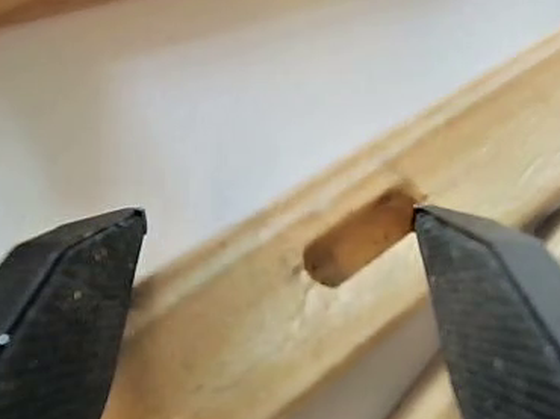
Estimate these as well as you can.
Operator: What's the spatial distance between pixel x=335, y=109 and pixel x=500, y=236, in cm? Just the number.
Robot: 7.3
Operator: How far is pixel x=494, y=232 from me, looking through this camera, in cm? Just the number.
Robot: 7.5
Operator: Which is more close to camera, pixel x=335, y=109 or pixel x=500, y=236?
Robot: pixel x=500, y=236
Operator: Find the distance between pixel x=77, y=218 and the camera. Give it in cm. Just the number.
Robot: 11.4
Operator: How far off is pixel x=300, y=88 from whoever took this picture, in cm? Just the number.
Robot: 13.5
Operator: Does pixel x=559, y=386 appear deeper in the image than pixel x=289, y=410? Return a boolean.
Robot: false
Operator: How far is it from pixel x=559, y=386 over to pixel x=494, y=232, in cm? Just the number.
Robot: 2.7
